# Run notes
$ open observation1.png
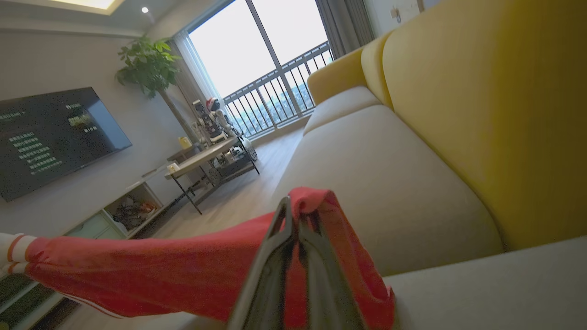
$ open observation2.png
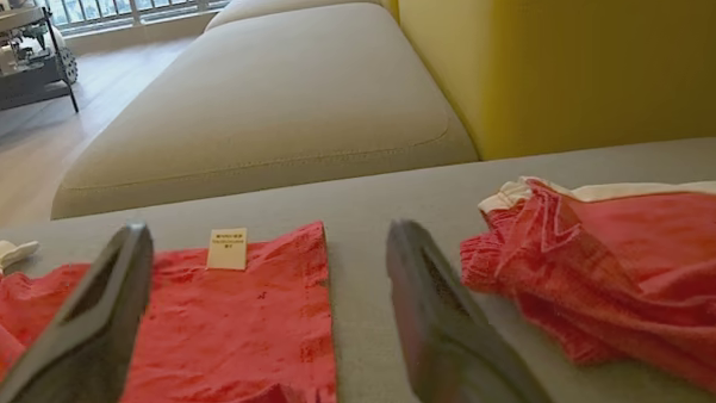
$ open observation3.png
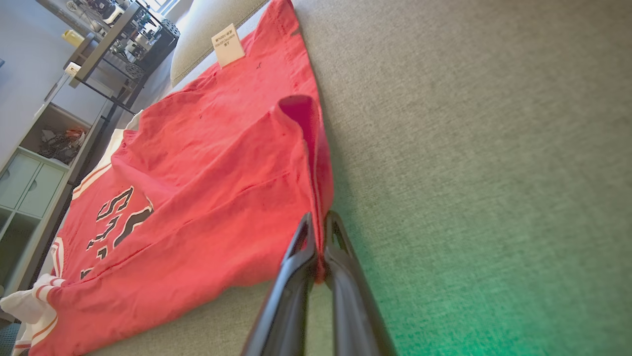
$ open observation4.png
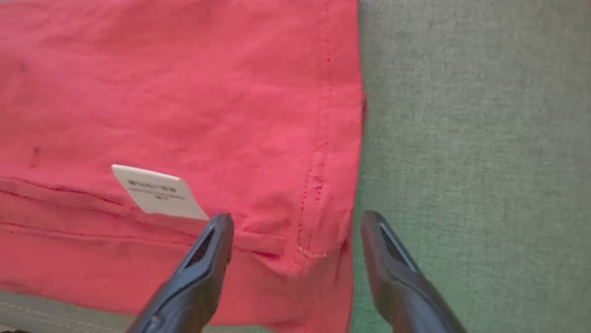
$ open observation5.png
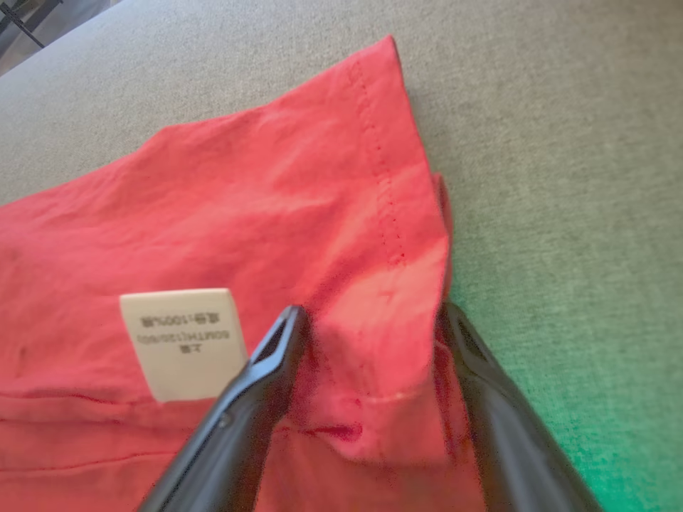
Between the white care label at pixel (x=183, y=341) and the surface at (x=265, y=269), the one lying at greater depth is the surface at (x=265, y=269).
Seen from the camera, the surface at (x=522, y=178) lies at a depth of 0.3 ft.
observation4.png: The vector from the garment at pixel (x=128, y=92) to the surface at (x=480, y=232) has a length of 0.5 ft.
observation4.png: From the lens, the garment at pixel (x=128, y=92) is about 0.5 ft away.
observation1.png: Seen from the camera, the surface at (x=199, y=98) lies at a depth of 11.2 ft.
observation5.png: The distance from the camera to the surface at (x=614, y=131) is 0.3 ft.
